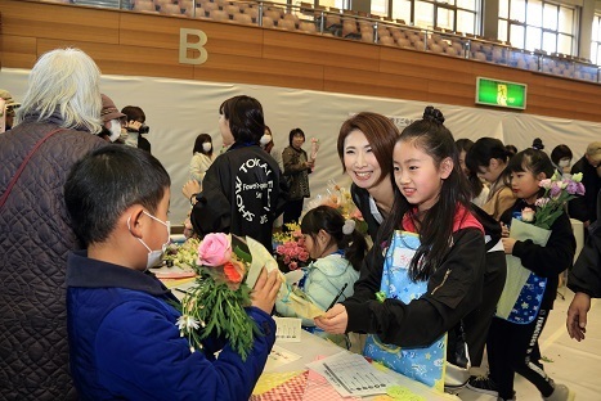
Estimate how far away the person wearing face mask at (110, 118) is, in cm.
228.7
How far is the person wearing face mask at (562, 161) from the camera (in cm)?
604.7
